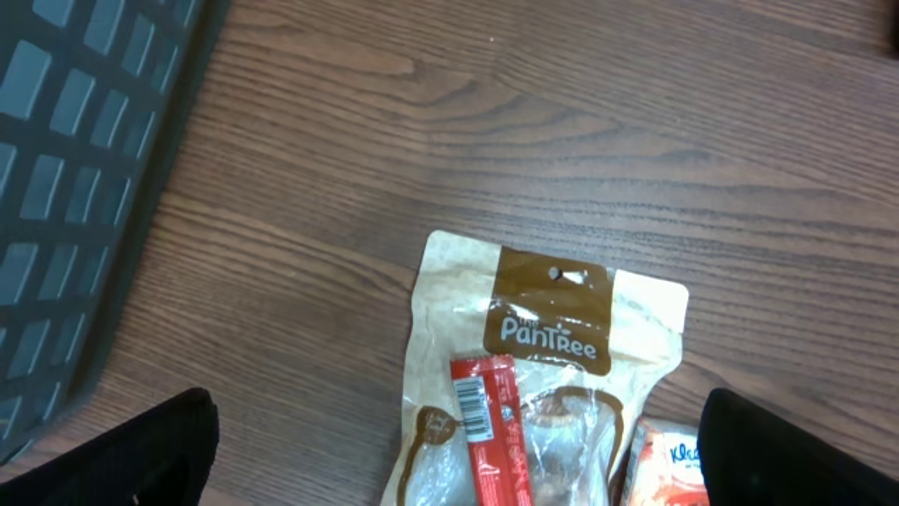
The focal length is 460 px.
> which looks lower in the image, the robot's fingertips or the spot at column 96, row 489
the spot at column 96, row 489
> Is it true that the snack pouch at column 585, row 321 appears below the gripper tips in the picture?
no
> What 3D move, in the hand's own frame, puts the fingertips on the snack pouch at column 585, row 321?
7.6 cm to the right, then 7.5 cm down, then 14.4 cm forward
